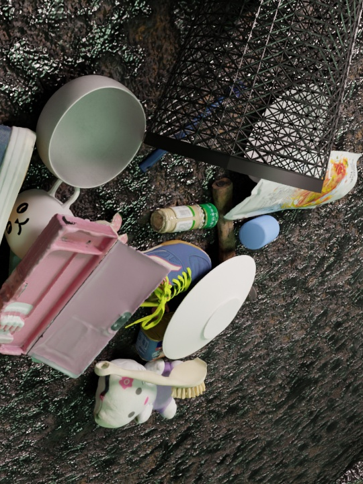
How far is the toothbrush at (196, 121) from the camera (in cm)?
86.4
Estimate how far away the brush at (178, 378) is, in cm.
105.5
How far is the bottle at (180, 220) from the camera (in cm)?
95.4
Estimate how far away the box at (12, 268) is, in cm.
88.8
